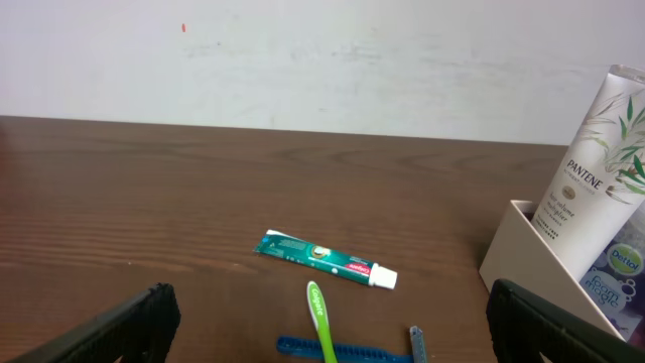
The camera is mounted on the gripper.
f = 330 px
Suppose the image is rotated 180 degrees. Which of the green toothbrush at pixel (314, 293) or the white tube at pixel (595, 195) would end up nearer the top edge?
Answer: The green toothbrush
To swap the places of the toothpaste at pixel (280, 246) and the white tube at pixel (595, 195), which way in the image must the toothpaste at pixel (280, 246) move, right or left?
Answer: Right
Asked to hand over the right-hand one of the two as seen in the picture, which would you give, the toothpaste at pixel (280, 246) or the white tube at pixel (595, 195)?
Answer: The white tube
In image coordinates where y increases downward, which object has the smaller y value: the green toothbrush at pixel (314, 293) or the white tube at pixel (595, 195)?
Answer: The white tube
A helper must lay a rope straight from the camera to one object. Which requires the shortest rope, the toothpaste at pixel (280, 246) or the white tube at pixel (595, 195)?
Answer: The white tube
